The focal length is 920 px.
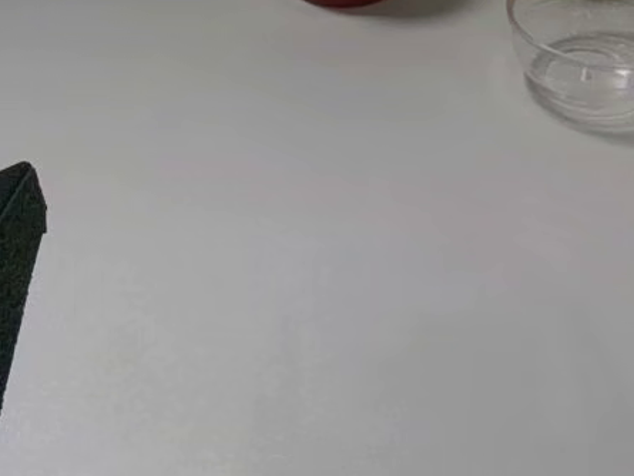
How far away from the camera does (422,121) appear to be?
437mm

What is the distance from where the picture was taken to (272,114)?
446 mm

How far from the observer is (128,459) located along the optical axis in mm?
322

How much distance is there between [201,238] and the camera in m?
0.39

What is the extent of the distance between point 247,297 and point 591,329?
0.441ft

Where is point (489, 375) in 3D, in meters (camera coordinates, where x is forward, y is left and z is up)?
(0.338, -0.064, -0.050)

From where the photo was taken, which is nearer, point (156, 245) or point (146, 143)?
point (156, 245)

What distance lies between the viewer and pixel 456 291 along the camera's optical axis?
1.201ft

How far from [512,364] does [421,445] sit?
0.05 m

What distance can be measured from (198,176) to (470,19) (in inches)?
7.03

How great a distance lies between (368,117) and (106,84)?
0.14 m

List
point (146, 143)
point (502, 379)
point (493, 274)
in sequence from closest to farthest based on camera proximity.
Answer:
point (502, 379), point (493, 274), point (146, 143)

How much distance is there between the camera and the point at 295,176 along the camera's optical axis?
0.42m

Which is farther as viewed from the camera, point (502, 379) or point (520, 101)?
point (520, 101)

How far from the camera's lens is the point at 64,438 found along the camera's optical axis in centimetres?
32.9

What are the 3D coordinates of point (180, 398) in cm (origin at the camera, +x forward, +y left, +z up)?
(33.8, 5.0, -5.8)

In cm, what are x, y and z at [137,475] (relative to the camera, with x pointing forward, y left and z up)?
(31.7, 6.1, -8.1)

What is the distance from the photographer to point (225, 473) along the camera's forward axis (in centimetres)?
31.6

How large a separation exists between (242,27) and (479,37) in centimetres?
12.7

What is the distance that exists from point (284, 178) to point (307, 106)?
2.05 inches

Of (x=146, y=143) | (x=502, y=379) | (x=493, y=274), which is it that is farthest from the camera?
(x=146, y=143)

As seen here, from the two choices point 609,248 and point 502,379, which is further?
point 609,248

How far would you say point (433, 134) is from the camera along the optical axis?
1.412 feet
